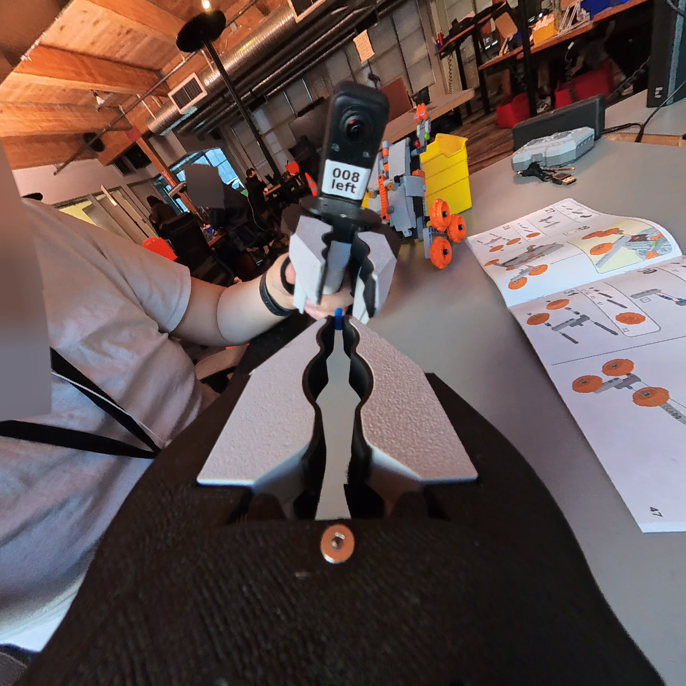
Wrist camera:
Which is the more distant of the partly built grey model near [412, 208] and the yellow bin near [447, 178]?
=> the yellow bin
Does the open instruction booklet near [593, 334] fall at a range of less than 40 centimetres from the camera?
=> yes
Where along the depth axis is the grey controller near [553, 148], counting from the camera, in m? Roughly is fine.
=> around 0.43 metres
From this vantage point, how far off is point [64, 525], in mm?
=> around 261 millimetres
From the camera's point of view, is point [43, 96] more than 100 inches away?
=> yes
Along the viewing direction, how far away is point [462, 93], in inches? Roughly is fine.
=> around 53 inches
